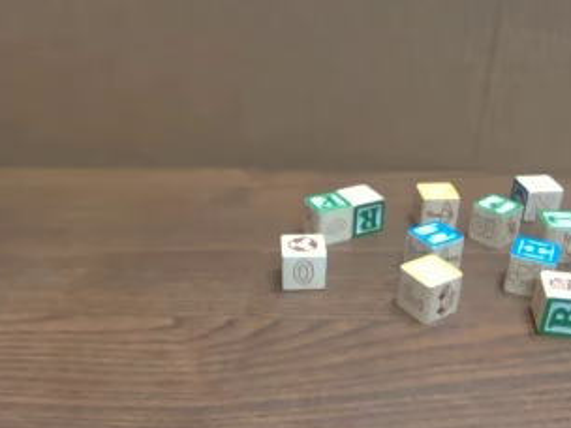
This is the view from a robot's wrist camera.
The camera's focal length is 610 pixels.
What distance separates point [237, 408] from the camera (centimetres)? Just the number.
33.0
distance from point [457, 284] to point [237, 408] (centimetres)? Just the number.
16.4
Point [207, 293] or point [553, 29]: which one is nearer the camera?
point [207, 293]
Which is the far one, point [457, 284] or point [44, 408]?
point [457, 284]
